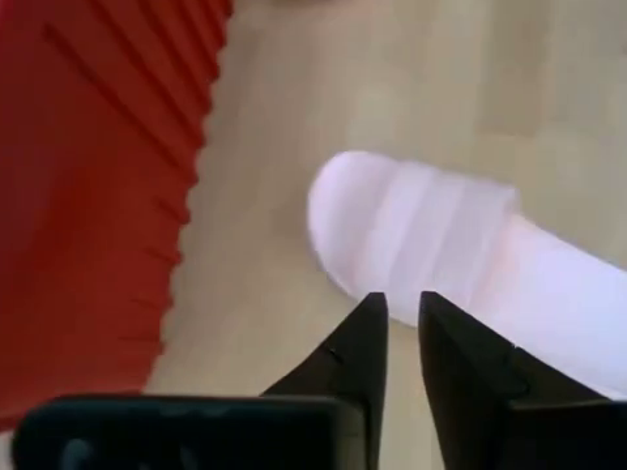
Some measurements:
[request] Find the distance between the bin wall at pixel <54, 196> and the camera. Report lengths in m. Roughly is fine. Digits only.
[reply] 0.19
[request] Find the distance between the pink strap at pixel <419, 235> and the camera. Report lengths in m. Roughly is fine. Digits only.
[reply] 0.24
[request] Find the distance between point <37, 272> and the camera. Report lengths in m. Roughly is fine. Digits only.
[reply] 0.18
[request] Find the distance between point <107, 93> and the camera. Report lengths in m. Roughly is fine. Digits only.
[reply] 0.21
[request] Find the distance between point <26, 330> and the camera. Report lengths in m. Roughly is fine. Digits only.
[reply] 0.19
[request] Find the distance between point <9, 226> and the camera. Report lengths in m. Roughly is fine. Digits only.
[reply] 0.17
